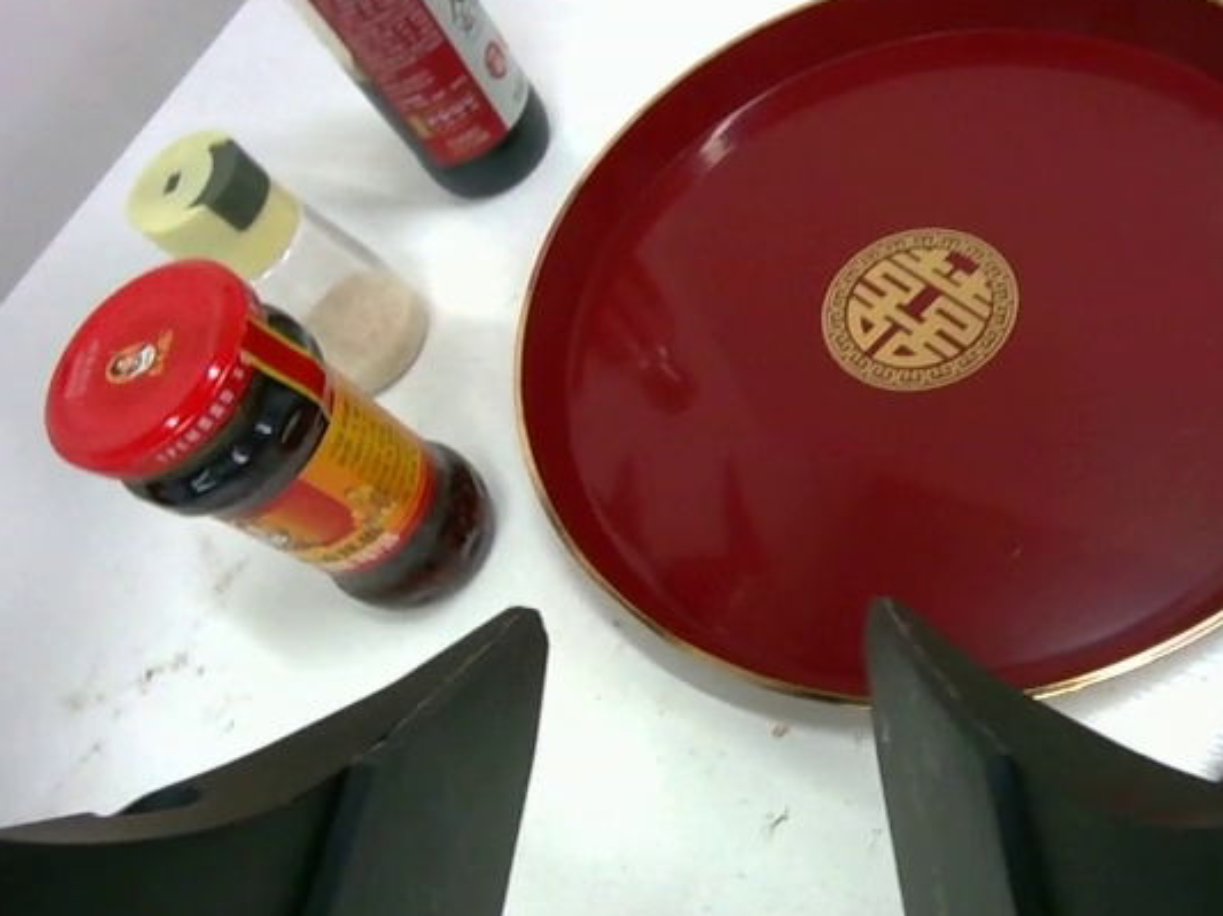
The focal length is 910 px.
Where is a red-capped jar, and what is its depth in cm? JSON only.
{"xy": [191, 393], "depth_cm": 22.6}
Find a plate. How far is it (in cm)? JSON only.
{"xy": [992, 301], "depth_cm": 32.2}
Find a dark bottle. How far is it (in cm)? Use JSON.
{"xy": [395, 14], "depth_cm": 34.0}
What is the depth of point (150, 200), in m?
0.318
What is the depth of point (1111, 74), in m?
0.348
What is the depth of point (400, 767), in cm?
8.6
